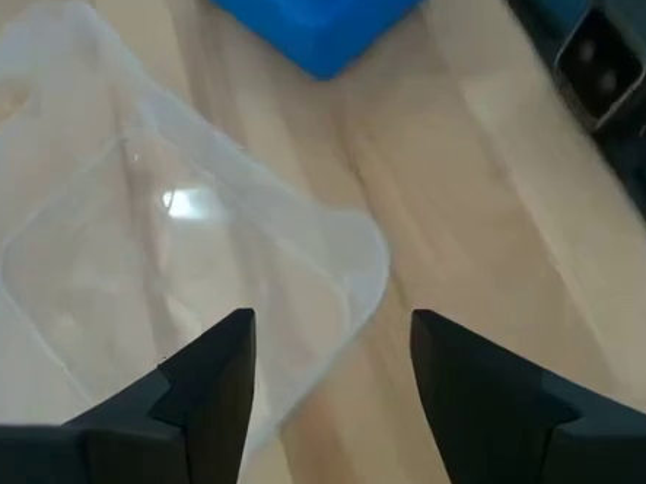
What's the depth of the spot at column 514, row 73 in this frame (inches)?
10.1 inches
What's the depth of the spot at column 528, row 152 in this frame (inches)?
9.5 inches
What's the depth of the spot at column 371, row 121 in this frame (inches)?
10.0 inches
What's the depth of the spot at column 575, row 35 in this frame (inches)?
8.8 inches
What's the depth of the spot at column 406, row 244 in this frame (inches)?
9.0 inches
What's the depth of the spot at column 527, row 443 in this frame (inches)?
2.5 inches
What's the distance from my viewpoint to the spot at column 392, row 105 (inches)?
10.1 inches
